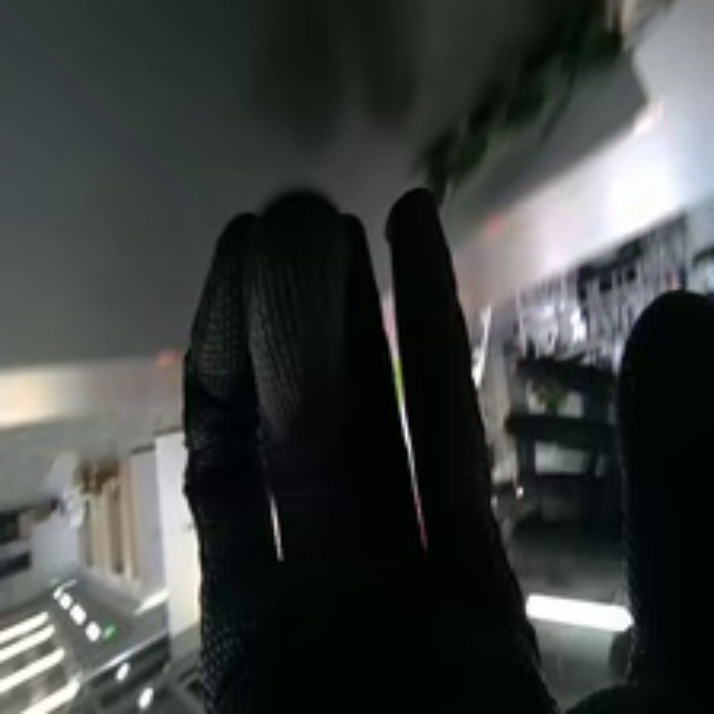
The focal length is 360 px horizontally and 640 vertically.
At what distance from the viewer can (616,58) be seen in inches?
5.86

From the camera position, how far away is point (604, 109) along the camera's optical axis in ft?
0.58

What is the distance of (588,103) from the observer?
0.17 m

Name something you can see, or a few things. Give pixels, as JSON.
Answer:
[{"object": "blurred green stem", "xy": [514, 100]}]

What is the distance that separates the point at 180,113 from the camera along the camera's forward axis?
113 millimetres

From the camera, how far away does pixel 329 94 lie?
12.4 centimetres

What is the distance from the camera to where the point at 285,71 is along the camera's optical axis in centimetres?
11.2

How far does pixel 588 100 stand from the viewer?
6.52 inches

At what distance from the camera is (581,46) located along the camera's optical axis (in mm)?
138

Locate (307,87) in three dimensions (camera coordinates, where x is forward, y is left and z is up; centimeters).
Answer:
(11.9, 1.8, 5.0)

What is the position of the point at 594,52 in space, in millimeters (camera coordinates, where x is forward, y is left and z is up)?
(142, -93, 67)
